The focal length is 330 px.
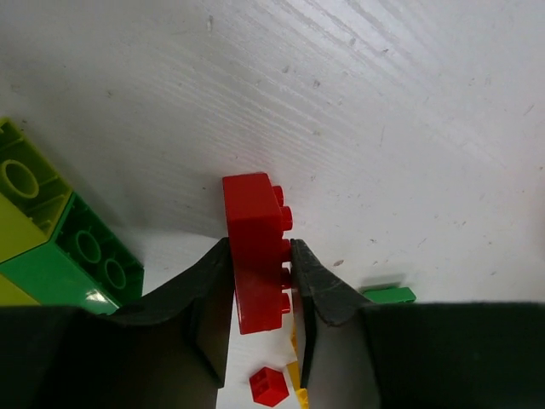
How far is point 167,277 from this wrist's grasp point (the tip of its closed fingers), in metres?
0.05

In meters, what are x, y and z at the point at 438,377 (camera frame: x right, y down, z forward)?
(0.014, 0.015, 0.029)

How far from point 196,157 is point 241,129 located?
0.067 ft

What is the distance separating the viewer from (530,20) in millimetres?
134

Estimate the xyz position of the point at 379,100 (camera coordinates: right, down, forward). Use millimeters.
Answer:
(43, -45, 136)

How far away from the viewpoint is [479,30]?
131 millimetres

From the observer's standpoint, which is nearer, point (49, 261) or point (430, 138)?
point (49, 261)

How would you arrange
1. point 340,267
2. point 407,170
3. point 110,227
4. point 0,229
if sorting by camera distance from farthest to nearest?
point 340,267 > point 407,170 > point 110,227 > point 0,229

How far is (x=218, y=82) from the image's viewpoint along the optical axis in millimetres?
117

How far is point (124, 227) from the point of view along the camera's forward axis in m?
0.14

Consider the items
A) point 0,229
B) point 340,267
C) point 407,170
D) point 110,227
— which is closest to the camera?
point 0,229

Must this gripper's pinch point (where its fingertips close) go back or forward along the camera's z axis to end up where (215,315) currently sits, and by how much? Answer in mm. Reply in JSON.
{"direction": "back", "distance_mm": 57}

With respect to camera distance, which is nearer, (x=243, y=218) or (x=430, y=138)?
(x=243, y=218)

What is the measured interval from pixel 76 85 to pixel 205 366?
0.10 metres

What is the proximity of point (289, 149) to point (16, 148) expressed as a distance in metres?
0.10

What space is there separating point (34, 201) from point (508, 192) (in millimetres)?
227

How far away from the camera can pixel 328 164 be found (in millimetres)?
147

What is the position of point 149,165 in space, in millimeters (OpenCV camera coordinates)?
(-48, -17, 126)

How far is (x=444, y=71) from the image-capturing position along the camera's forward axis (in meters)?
0.14

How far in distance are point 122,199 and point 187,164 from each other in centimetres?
3.0

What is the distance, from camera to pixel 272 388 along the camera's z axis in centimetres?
21.4

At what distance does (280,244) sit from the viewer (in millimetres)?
123

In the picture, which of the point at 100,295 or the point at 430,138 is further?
the point at 430,138

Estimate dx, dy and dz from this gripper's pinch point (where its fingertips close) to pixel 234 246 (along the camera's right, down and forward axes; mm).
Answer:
(-9, -3, -30)

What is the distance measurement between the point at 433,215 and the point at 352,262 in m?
0.05

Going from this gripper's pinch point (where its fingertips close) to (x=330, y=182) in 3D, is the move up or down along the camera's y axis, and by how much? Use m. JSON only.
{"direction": "up", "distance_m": 0.028}

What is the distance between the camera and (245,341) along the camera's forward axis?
200mm
